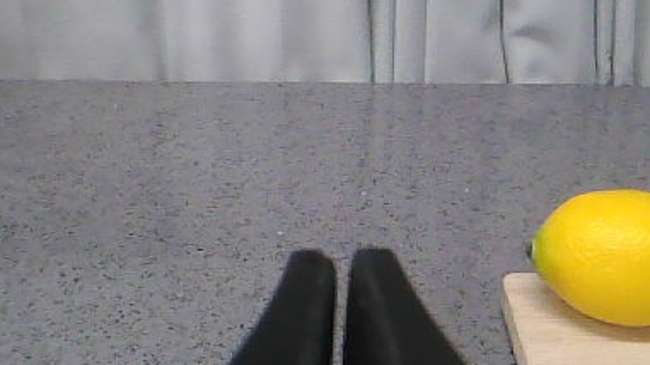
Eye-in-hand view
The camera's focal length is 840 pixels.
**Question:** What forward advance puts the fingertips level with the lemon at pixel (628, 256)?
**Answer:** 24.1 centimeters

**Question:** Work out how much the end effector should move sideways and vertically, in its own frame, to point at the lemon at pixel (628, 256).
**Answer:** right by 13.7 centimeters, down by 14.9 centimeters

